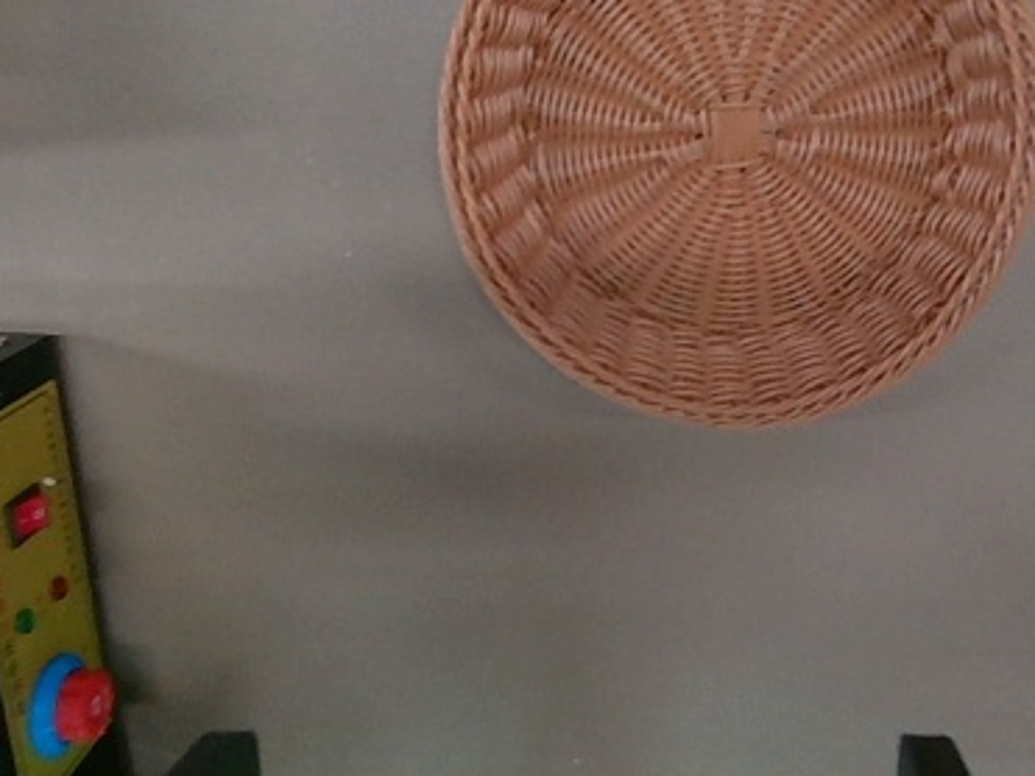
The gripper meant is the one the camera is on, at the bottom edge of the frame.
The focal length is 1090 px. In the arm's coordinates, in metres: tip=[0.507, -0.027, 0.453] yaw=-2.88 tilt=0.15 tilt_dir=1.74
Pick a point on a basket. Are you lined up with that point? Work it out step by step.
Basket: pixel (746, 110)
Going straight down, the gripper lands at: (650, 247)
Offset right in the image ≈ 0.050 m
Offset up in the image ≈ 0.070 m
Image right, in the arm's axes = (cos(yaw), sin(yaw)) = (cos(-2.88), sin(-2.88)) = (-0.966, -0.259)
Image up, in the arm's axes = (-sin(yaw), cos(yaw)) = (0.259, -0.966)
Move = offset right × image right + offset up × image up = 0.050 × (-0.966, -0.259) + 0.070 × (0.259, -0.966) = (-0.030, -0.081) m
Target = tip + move = (0.507, -0.027) + (-0.030, -0.081) = (0.477, -0.108) m
Length of the move = √((-0.030)² + (-0.081)²) = 0.086 m
Lined up (within 0.02 m)? 0.086 ≥ 0.02, so no
